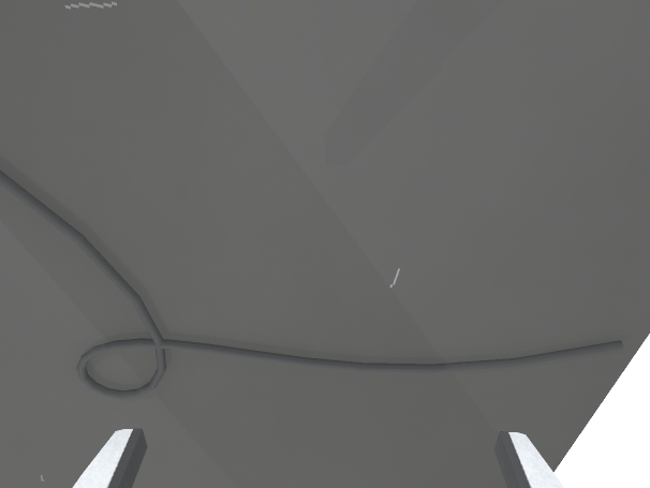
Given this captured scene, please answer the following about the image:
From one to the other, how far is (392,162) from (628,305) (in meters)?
0.11

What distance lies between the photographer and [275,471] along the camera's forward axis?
0.21 meters

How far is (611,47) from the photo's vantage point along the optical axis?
0.418 feet

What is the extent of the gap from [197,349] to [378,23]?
12.4 cm

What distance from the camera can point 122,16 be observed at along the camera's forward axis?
12.1 cm

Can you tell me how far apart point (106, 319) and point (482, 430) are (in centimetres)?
15.9

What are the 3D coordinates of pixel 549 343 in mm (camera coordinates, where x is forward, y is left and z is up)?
(177, -87, -38)

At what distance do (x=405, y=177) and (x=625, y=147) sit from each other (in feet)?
0.22

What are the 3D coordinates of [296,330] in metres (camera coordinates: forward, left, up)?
(0.171, 0.010, -0.032)

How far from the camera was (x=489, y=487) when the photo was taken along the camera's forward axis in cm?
21.7

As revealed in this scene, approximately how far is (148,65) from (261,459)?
0.16m

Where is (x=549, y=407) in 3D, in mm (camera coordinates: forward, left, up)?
(193, -95, -69)

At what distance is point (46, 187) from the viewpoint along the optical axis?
0.14 m

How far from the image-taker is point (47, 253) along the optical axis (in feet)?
0.50

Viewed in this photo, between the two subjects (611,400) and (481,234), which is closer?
(481,234)

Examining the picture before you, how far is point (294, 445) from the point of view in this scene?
7.87 inches

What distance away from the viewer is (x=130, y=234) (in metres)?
0.15

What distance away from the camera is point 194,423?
19.2 cm

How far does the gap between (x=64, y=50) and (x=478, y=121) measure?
4.60 inches
